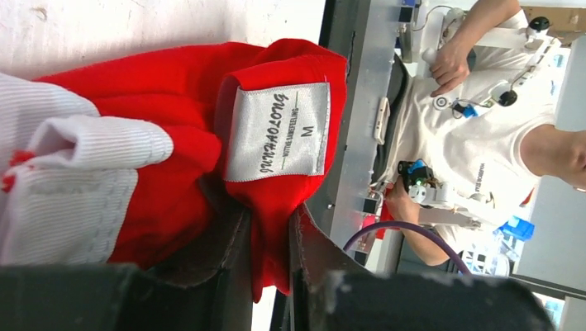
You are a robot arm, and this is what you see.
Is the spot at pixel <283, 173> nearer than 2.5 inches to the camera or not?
No.

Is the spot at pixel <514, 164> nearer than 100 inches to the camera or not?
Yes.

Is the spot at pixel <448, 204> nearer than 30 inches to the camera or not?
No.

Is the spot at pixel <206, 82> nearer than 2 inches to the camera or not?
No.

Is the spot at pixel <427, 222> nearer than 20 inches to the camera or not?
No.

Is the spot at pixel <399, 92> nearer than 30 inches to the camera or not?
No.

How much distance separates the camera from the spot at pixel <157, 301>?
1.6 inches.

